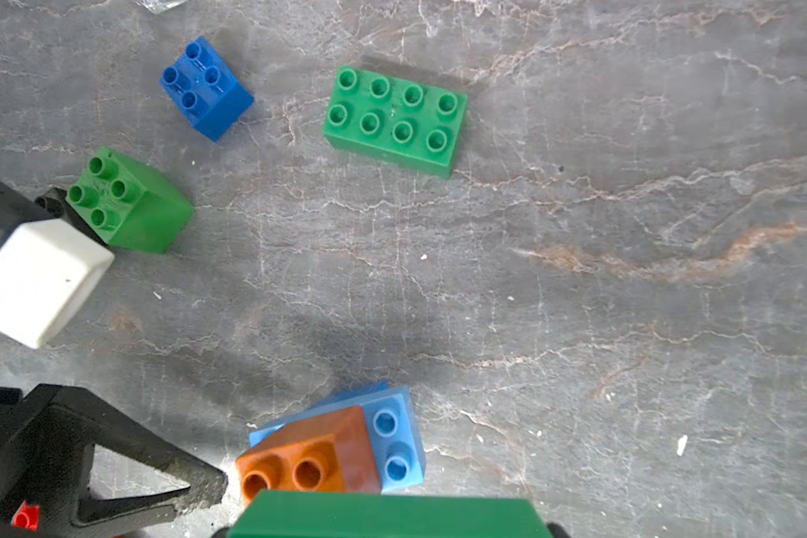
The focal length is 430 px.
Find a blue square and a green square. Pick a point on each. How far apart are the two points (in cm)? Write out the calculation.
Blue square: at (207, 88), depth ≈ 21.5 cm
Green square: at (131, 202), depth ≈ 19.9 cm
Gap across the image ≈ 6.4 cm
Depth gap = 21.5 - 19.9 = 1.6 cm
Total distance = √(gap across the image² + depth gap²) = √(6.4² + 1.6²) = 6.6 cm
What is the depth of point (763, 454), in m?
0.190
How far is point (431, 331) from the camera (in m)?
0.215
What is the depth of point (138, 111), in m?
0.242
